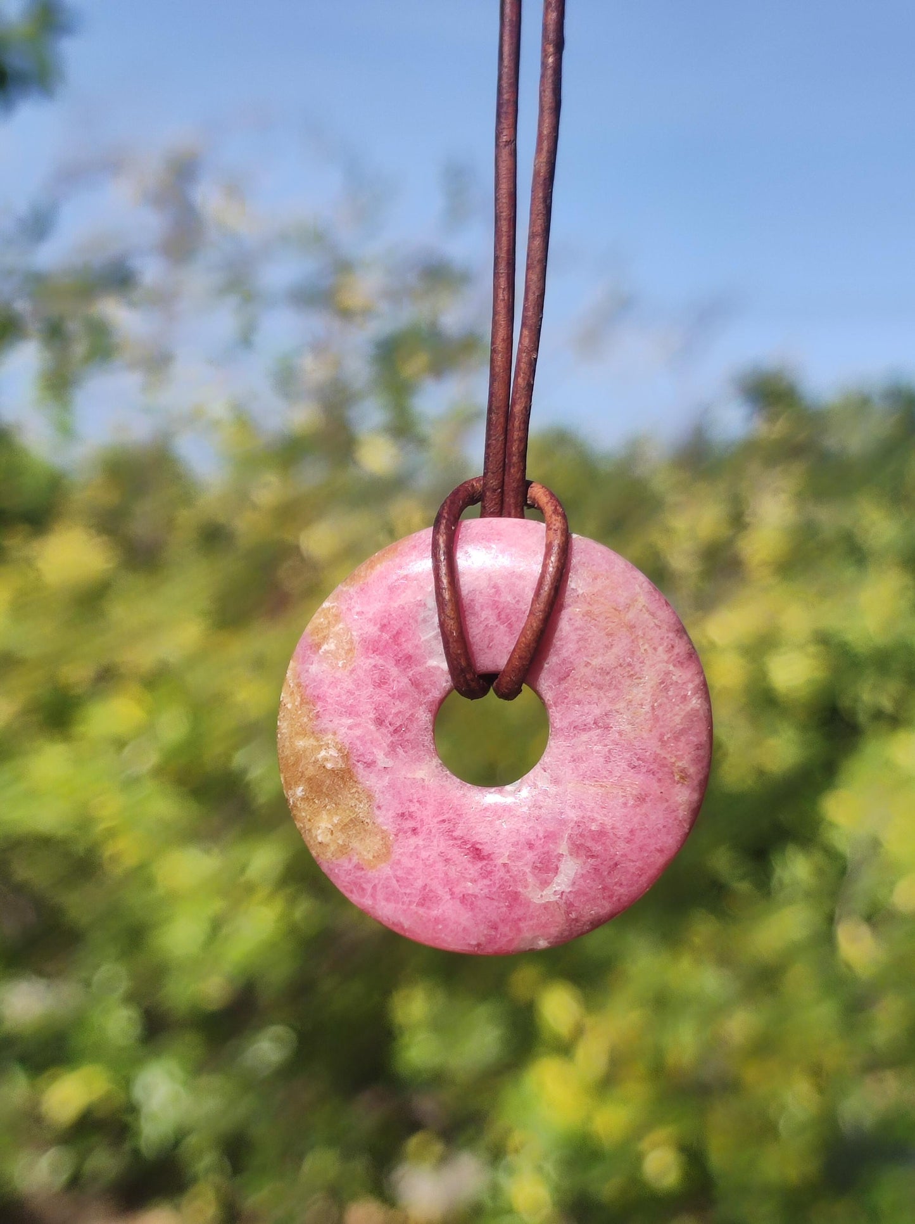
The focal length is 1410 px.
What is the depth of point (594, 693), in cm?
13.2
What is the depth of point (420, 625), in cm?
13.3
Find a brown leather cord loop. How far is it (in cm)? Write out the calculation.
Position in the image: (451, 593)
Edges: (476, 699), (530, 481)
Size in the image = √((530 - 476)² + (699 - 481)²) = 225 px
Real size ≈ 2.1 cm
Depth = focal length × real size / size in the image = 1410 × 2.1 / 225 = 13.2 cm
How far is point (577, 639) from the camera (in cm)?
13.2
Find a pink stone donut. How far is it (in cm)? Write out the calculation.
Position in the image: (521, 824)
Edges: (283, 765), (708, 725)
Size in the image = √((708 - 283)² + (765 - 725)²) = 427 px
Real size ≈ 4.0 cm
Depth = focal length × real size / size in the image = 1410 × 4.0 / 427 = 13.2 cm
